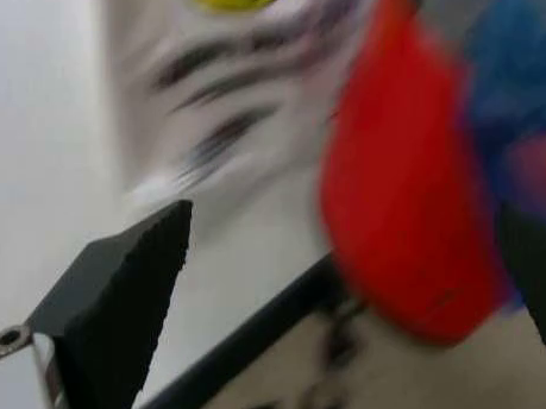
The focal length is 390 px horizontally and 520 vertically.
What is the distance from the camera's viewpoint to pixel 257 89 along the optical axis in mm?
395

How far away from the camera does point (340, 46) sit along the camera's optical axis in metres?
0.408

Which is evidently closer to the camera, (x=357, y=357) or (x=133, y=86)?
(x=133, y=86)

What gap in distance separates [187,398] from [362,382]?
0.731 ft

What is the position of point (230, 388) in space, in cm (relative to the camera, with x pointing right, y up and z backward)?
(-5.6, -18.4, -51.9)

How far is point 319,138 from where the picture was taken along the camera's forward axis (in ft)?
1.425

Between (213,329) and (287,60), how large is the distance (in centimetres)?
26.5

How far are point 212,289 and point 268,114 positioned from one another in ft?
0.572

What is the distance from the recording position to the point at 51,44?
1.030ft

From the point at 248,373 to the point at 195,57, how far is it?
0.319 m

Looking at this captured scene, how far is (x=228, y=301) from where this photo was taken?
493 millimetres

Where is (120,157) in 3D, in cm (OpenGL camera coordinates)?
(-12.7, 2.9, -33.7)

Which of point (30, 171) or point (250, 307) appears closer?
point (30, 171)

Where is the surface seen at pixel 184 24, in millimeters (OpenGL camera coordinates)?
(-78, 120, -355)

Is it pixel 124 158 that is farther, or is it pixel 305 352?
pixel 305 352

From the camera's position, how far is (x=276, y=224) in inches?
19.57

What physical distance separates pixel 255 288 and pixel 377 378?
0.589ft

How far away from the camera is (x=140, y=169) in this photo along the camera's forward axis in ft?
1.176

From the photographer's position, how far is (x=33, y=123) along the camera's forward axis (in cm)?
32.3

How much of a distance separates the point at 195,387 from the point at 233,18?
33.9 cm

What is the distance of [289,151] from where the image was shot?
433mm
